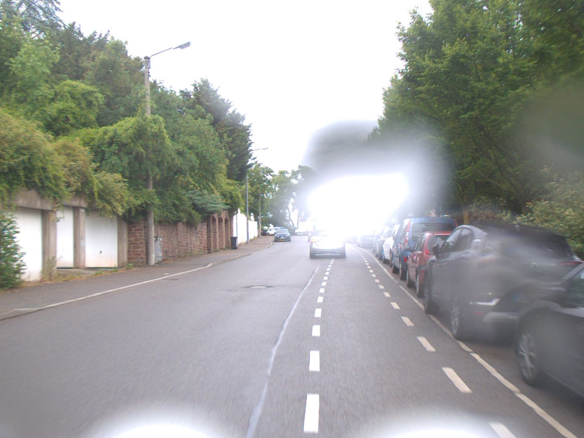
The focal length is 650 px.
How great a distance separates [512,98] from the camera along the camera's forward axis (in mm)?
13926

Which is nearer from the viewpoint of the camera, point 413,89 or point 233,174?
point 413,89

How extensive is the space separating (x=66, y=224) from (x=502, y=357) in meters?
18.5

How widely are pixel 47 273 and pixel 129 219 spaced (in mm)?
8188

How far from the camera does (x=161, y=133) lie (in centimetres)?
2698

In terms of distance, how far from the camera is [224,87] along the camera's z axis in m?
63.2

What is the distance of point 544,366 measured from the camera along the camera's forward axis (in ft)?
20.4

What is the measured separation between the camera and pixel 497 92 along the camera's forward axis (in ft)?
46.9

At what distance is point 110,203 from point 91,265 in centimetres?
234

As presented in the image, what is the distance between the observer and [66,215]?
23.0m

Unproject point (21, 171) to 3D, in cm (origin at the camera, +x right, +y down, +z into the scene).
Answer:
(-758, -128, 1809)

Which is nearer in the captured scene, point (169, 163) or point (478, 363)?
point (478, 363)

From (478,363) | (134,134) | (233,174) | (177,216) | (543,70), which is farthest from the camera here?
(233,174)

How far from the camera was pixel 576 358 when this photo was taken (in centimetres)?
538

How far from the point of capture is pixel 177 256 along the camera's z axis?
105 feet

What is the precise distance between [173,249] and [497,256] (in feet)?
80.3

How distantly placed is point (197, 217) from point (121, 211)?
1042 centimetres

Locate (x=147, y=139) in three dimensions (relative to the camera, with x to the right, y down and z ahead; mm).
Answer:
(-5909, -3118, 26478)

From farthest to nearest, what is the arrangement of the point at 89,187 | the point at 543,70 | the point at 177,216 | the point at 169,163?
1. the point at 177,216
2. the point at 169,163
3. the point at 89,187
4. the point at 543,70

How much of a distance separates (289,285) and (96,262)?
11033mm

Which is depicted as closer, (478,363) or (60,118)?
(478,363)

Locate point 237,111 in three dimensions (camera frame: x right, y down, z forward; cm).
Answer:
(-528, -987, 6200)

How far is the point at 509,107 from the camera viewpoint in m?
14.2
